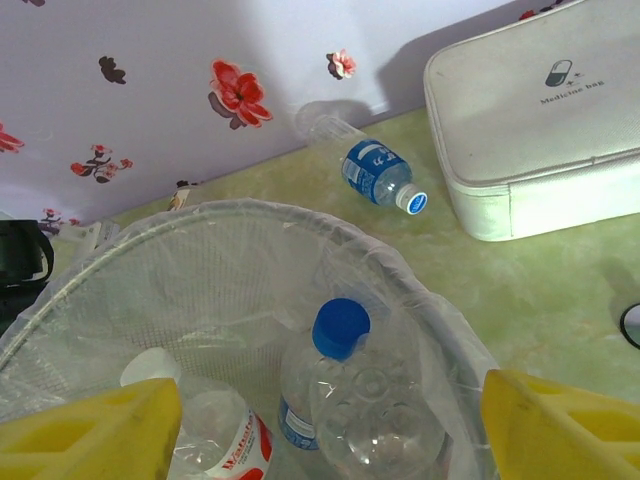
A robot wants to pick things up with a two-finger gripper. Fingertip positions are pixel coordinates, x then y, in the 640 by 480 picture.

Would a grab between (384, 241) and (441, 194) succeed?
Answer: No

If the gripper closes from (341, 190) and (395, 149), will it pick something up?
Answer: Yes

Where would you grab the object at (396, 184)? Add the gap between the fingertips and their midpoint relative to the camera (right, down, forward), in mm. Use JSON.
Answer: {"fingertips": [[336, 185], [388, 144]], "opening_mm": 86, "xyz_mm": [52, -99, 512]}

